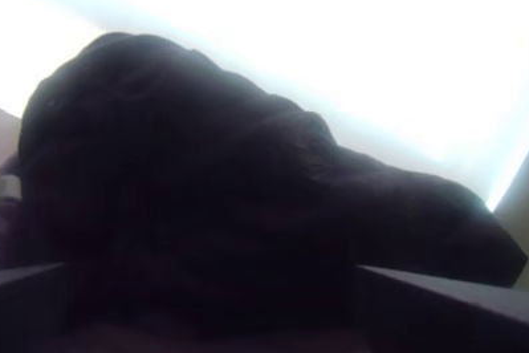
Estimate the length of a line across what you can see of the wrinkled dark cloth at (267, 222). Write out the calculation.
Physical size ≈ 15.2 cm
Edge pixels: (257, 333), (279, 97)
Size in the image = √((279 - 257)² + (333 - 97)²) = 237 px
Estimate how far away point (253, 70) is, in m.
0.688
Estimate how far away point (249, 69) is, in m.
0.687
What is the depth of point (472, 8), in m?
0.645
